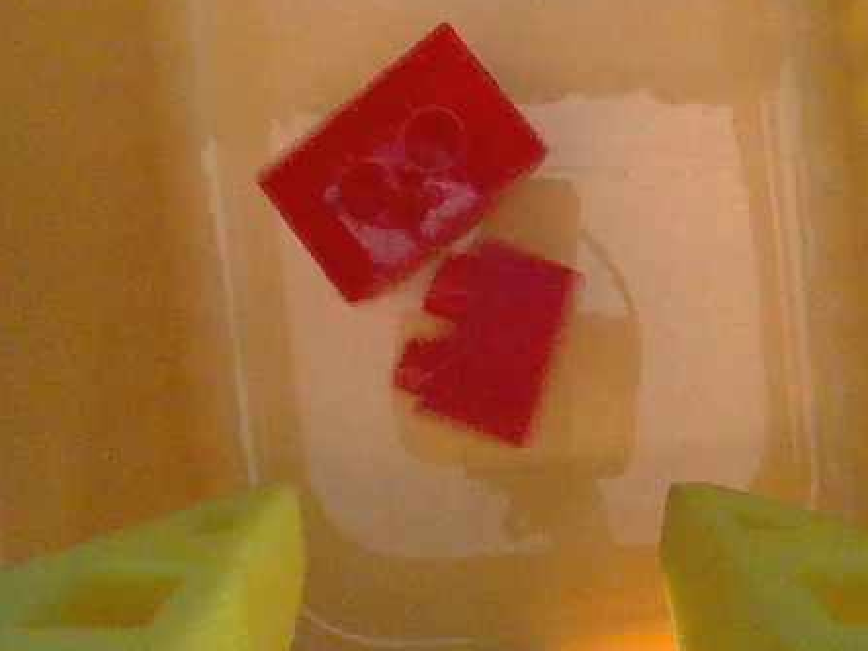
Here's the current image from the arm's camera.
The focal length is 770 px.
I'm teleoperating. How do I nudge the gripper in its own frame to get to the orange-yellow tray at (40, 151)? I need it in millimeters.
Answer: left: 74, up: 29, forward: 52
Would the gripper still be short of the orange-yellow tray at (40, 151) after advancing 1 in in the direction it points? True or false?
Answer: True
